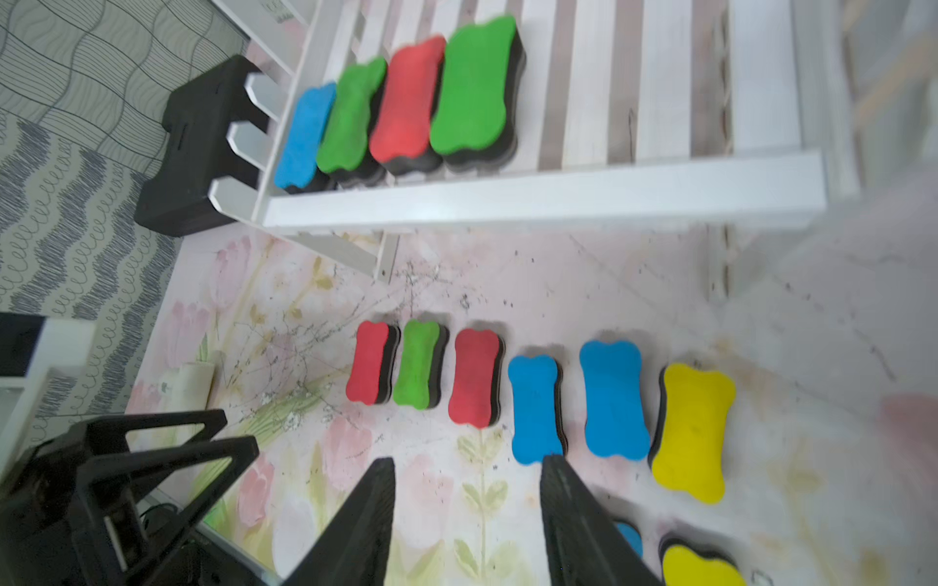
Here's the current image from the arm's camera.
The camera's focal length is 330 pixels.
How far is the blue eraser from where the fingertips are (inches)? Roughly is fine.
Roughly 6 inches
